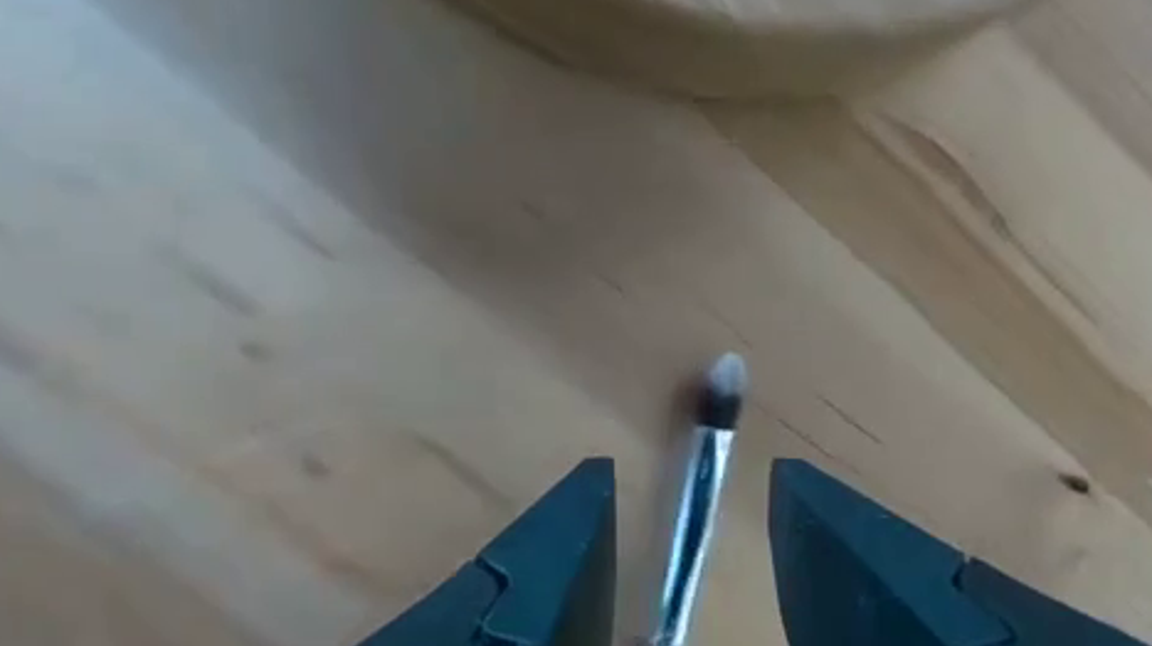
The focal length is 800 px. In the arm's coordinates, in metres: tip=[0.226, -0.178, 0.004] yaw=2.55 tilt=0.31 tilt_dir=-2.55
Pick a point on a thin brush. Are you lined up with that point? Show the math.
Thin brush: at (689, 499)
Going straight down, the gripper lands at: (686, 470)
Error right in the picture ~ 0.001 m
Error up in the picture ~ -0.004 m
Picture right, in the arm's axes = (cos(yaw), sin(yaw)) = (cos(2.55), sin(2.55)) = (-0.830, 0.558)
Picture up, in the arm's axes = (-sin(yaw), cos(yaw)) = (-0.558, -0.830)
Move = error right * picture right + error up * picture up = 0.001 * (-0.830, 0.558) + (-0.004) * (-0.558, -0.830) = (0.001, 0.004) m
New position = tip + move = (0.226, -0.178) + (0.001, 0.004) = (0.227, -0.174) m
Distance to move = sqrt(0.001**2 + 0.004**2) = 0.004 m
Lined up (within 0.02 m)? 0.004 < 0.02, so yes
